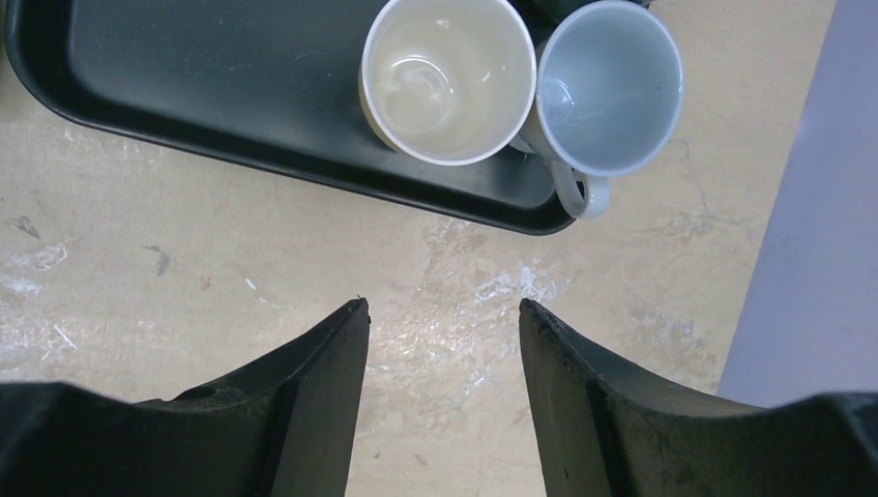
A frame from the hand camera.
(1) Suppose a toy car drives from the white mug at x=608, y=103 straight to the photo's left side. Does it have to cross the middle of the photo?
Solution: yes
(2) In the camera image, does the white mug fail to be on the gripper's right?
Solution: no
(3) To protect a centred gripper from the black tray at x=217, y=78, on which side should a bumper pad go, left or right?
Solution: left
